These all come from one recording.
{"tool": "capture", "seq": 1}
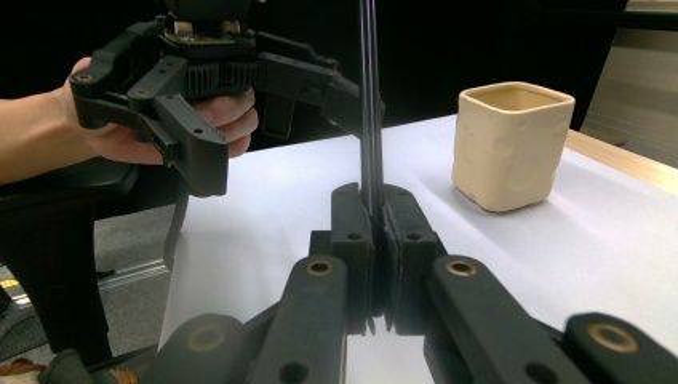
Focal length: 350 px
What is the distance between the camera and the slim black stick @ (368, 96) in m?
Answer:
The slim black stick @ (368, 96) has a depth from the camera of 0.108 m.
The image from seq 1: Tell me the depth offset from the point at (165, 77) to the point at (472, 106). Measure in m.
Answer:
The point at (472, 106) is farther from the camera than the point at (165, 77) by 0.178 m.
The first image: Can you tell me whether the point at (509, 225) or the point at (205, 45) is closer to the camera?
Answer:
Between the point at (509, 225) and the point at (205, 45), the one closer to the camera is the point at (205, 45).
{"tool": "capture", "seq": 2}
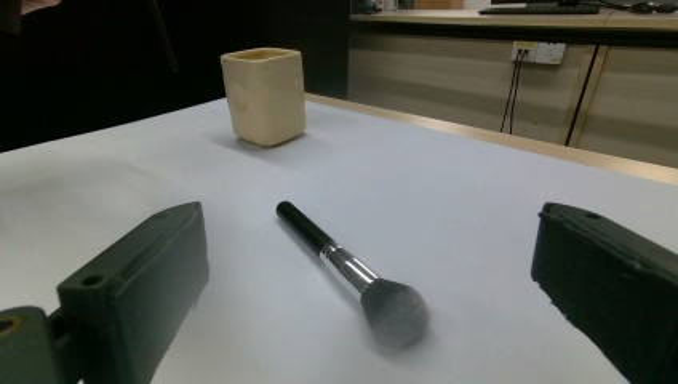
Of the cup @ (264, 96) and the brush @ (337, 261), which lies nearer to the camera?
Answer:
Measured from the camera, the closer of the cup @ (264, 96) and the brush @ (337, 261) is the brush.
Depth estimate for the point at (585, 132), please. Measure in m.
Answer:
The camera sees the point at (585, 132) at a depth of 1.276 m.
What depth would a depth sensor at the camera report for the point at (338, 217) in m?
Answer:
The depth of the point at (338, 217) is 0.306 m.
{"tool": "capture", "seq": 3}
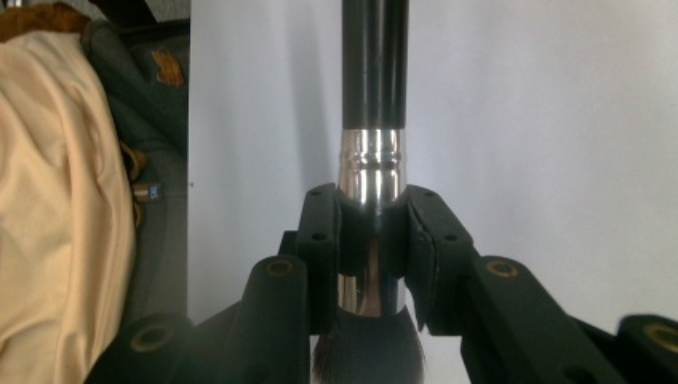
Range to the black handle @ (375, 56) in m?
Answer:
Looking through the camera, the black handle @ (375, 56) is about 0.077 m away.
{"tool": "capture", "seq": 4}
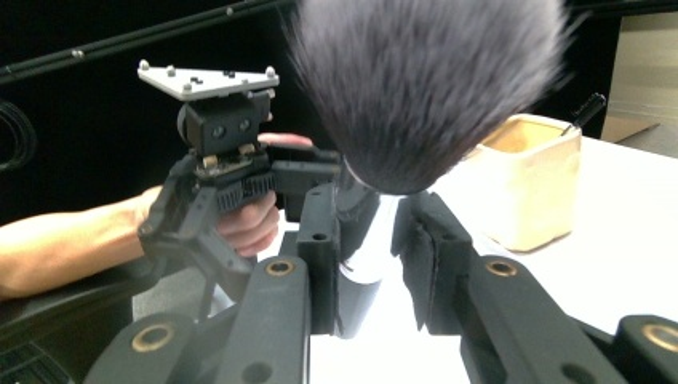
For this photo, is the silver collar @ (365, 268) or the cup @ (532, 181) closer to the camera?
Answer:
Of the silver collar @ (365, 268) and the cup @ (532, 181), the lower depth value goes to the silver collar.
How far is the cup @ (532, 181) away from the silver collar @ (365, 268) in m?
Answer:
The 3D distance between the cup @ (532, 181) and the silver collar @ (365, 268) comes to 0.263 m.
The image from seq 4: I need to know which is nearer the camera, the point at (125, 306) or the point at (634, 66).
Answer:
Between the point at (125, 306) and the point at (634, 66), the one that comes first in depth is the point at (125, 306).
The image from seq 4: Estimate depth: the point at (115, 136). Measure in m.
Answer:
The point at (115, 136) appears at a camera distance of 0.928 m.
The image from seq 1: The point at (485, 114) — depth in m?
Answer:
Along the camera's viewing axis, the point at (485, 114) is 0.312 m out.
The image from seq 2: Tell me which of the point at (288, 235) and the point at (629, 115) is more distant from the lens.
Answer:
Looking at the point at (288, 235) and the point at (629, 115), the one further back is the point at (629, 115).
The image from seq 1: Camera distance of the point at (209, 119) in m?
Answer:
The distance between the lens and the point at (209, 119) is 0.195 m.
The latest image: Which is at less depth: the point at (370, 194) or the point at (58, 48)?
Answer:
Between the point at (370, 194) and the point at (58, 48), the one that comes first in depth is the point at (370, 194).
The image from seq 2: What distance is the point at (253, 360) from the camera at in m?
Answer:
From the lens, the point at (253, 360) is about 0.188 m away.
